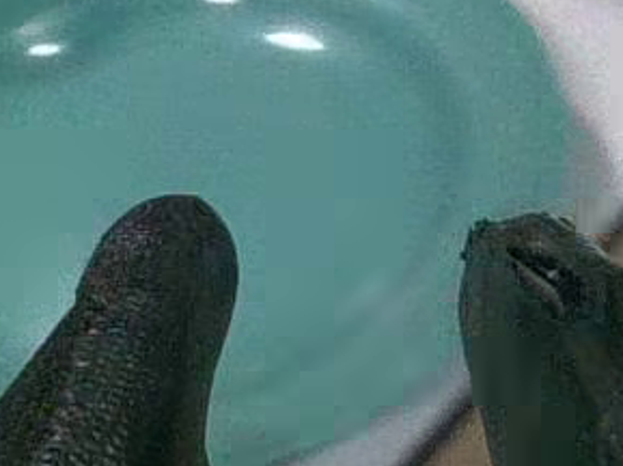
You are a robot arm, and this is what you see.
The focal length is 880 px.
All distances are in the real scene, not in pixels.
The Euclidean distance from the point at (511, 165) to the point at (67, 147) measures 13.8cm.
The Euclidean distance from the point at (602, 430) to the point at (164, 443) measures 3.2cm.
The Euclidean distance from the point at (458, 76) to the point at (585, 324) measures 19.4cm.
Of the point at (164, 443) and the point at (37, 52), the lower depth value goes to the point at (164, 443).
